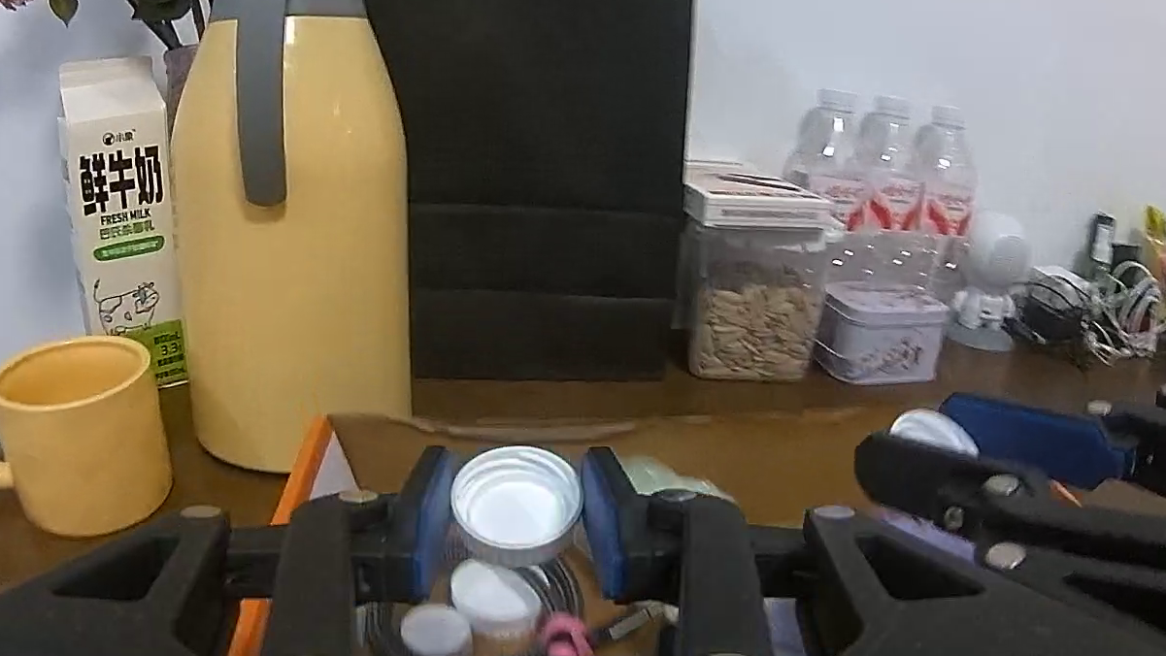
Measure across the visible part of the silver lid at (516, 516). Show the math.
Real size ≈ 2.3 cm
Opposite edges: (516, 447), (516, 568)
Size in pixels = 568 − 447 = 121 px
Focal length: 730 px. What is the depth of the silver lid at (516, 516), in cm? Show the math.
Depth = focal length × real size / size in pixels = 730 × 2.3 / 121 = 13.9 cm
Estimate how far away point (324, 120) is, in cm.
34.8
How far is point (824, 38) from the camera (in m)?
0.59
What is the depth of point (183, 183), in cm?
35.4
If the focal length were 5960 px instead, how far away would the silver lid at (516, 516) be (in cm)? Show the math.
Depth = focal length × real size / size in pixels = 5960 × 2.3 / 121 = 113.3 cm
